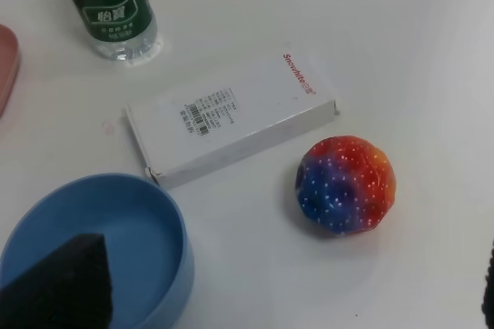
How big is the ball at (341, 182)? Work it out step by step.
Physical span ≈ 6.7 cm
Edge pixels: (303, 157), (387, 213)
Apparent span = √((387 − 303)² + (213 − 157)²) = 101 px
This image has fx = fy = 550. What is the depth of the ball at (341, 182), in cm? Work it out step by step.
Distance = focal length × physical span ÷ apparent span = 550 × 6.7 ÷ 101 = 36.5 cm
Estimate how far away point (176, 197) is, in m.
0.43
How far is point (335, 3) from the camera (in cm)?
55.4
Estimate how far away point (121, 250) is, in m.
0.40
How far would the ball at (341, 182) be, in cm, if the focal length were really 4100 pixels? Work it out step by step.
Distance = focal length × physical span ÷ apparent span = 4100 × 6.7 ÷ 101 = 272.0 cm
